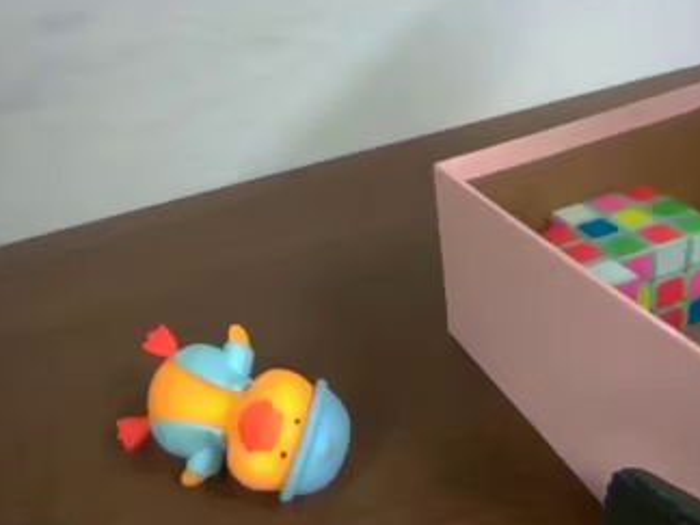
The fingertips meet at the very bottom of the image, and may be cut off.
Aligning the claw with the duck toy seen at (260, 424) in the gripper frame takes 1 cm to the left and 12 cm down.
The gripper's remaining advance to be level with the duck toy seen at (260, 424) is 16 cm.
